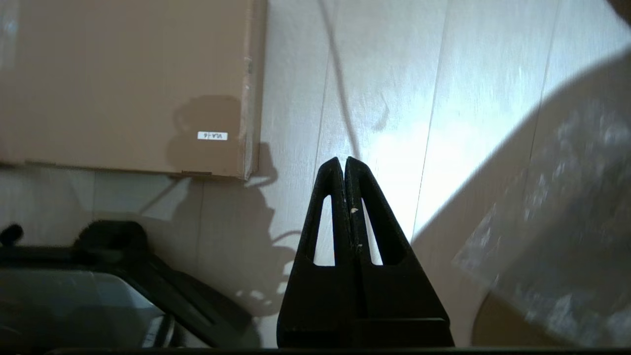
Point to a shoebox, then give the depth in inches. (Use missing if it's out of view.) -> (123, 79), 18.0 inches
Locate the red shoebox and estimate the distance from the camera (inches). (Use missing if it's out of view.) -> missing
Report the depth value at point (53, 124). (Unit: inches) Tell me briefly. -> About 17.6 inches from the camera.
